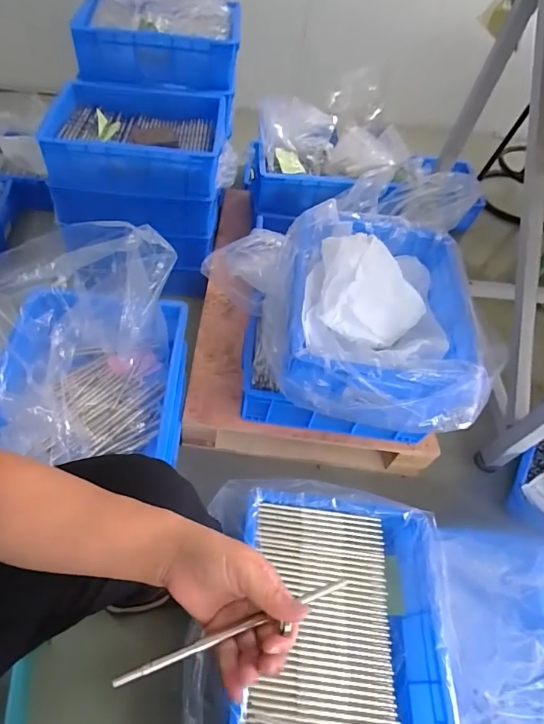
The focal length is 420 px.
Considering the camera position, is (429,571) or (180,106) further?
(180,106)

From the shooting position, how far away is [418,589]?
679mm

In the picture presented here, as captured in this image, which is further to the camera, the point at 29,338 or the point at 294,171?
the point at 294,171

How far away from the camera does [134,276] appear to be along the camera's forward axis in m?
0.617

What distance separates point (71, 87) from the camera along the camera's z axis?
1143 mm

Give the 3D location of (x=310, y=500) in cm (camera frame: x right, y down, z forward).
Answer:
(6.3, 23.9, 70.6)

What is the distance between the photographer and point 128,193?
3.455 feet

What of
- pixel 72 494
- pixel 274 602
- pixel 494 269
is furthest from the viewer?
pixel 494 269

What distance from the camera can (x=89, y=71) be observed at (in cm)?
117.0

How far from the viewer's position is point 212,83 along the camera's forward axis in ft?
3.867

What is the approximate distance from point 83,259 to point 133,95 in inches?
28.66

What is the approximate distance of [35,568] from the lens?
33.7cm

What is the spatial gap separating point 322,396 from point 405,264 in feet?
1.319

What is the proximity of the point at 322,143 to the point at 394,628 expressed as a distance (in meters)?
1.104

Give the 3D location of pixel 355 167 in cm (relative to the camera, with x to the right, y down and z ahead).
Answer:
(19.5, -47.2, 115.3)

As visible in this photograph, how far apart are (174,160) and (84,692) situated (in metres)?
1.113

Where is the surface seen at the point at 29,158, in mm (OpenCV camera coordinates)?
(-851, -699, 1458)

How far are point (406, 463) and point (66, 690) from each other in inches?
32.57

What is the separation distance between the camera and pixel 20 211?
4.553 feet

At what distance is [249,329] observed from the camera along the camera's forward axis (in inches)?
37.31

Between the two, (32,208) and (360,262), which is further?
(32,208)

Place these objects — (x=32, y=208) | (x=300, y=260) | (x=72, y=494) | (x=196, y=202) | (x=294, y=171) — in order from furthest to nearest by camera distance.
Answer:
(x=32, y=208)
(x=294, y=171)
(x=196, y=202)
(x=300, y=260)
(x=72, y=494)

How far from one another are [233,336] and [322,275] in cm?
34.9
